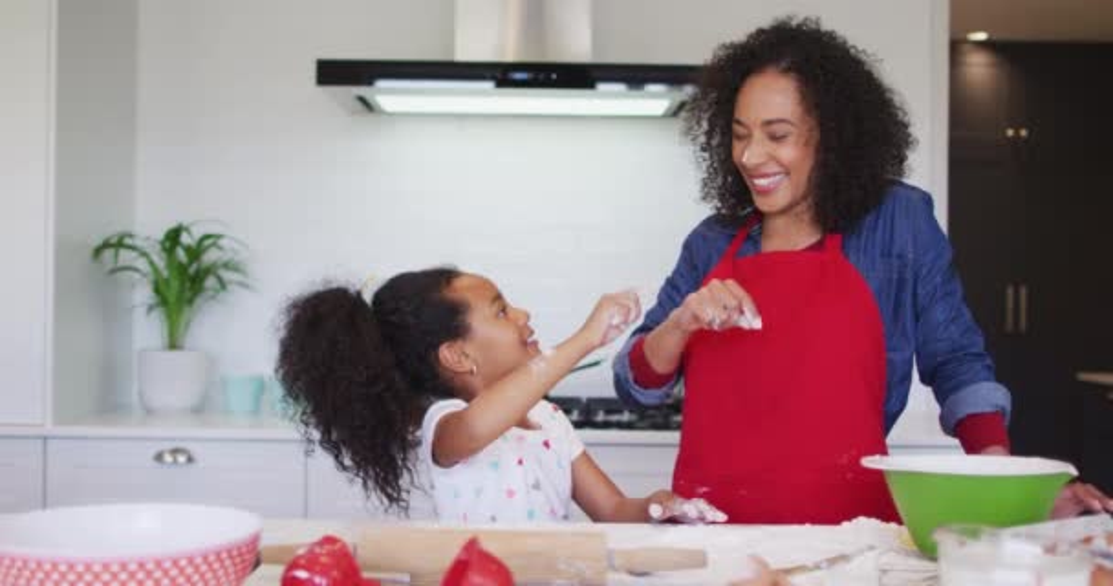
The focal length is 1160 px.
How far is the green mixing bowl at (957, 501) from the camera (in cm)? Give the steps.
Edges: (863, 466), (1073, 466)
True span: about 19.4 cm
Apparent span = 1073 - 863 = 210 px
Depth = focal length * true span / apparent span = 1160 * 19.4 / 210 = 107.2 cm
